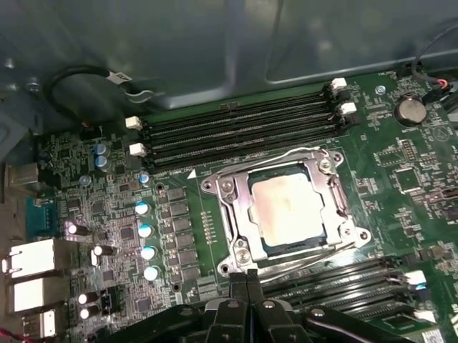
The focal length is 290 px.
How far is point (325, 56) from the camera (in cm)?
19.5
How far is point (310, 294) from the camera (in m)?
0.174
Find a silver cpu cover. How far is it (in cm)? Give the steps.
Location: (283, 203)
Edge pixels: (269, 159), (297, 265)
Apparent size = sqrt((297 - 269)^2 + (265 - 159)^2) = 110 px
Physical size ≈ 7.3 cm
Depth = focal length * physical size / apparent size = 290 * 7.3 / 110 = 19.2 cm
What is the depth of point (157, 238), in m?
0.185
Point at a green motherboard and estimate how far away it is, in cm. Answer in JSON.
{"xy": [398, 169], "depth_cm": 20.1}
